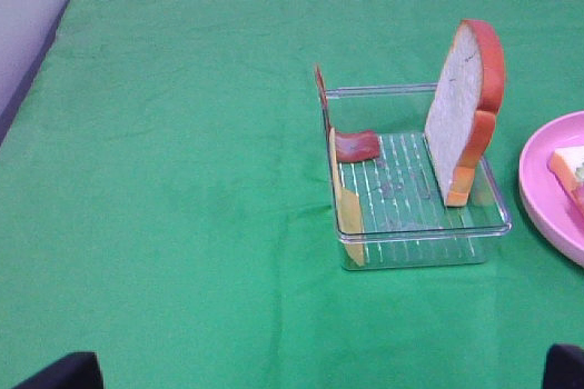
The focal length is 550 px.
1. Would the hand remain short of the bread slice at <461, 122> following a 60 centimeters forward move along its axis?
Nope.
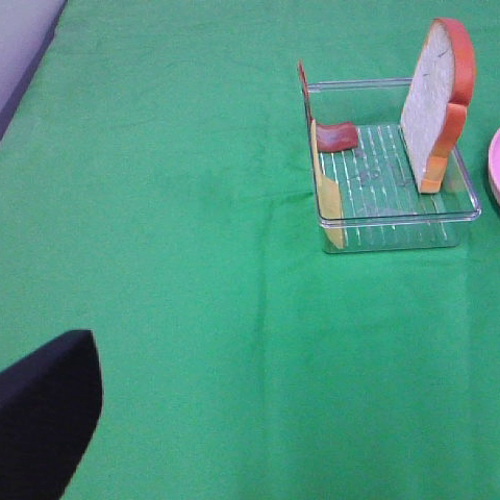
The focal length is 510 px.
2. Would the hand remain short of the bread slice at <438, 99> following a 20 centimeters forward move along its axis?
Yep.
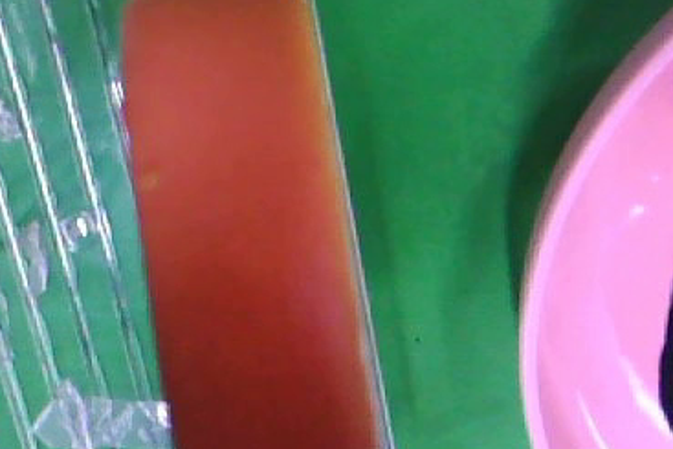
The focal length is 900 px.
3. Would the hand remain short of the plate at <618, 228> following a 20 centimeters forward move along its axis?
Nope.
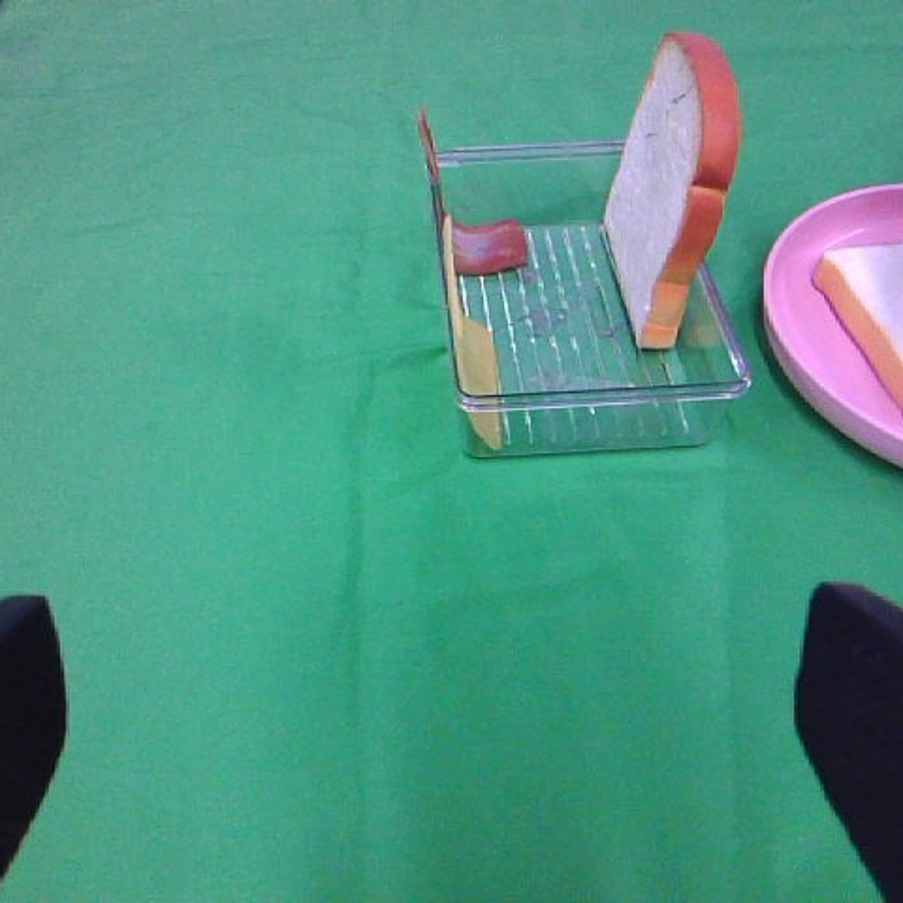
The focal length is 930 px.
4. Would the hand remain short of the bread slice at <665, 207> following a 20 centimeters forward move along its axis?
Yep.
